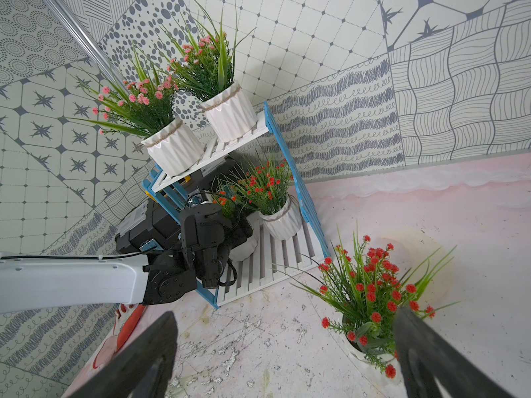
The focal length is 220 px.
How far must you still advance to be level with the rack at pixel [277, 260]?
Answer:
about 34.1 cm
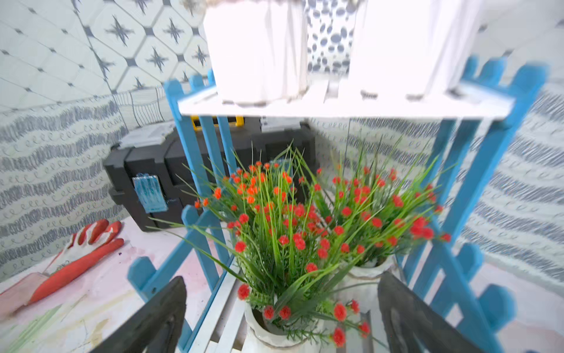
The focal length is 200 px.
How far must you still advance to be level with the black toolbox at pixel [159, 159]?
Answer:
about 26.0 cm
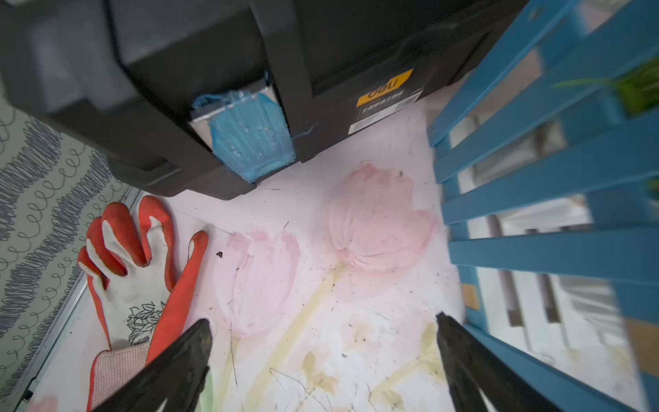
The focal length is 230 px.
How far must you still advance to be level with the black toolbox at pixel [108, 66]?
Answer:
about 3.3 cm
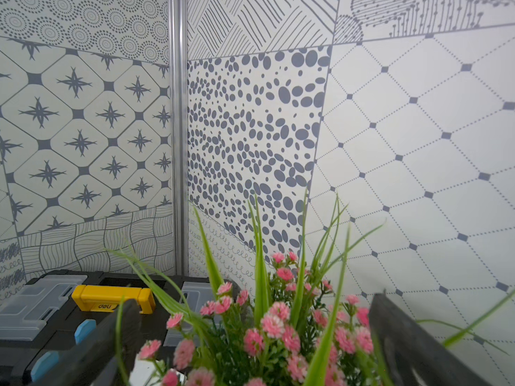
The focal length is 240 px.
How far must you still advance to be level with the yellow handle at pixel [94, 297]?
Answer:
about 19.1 cm
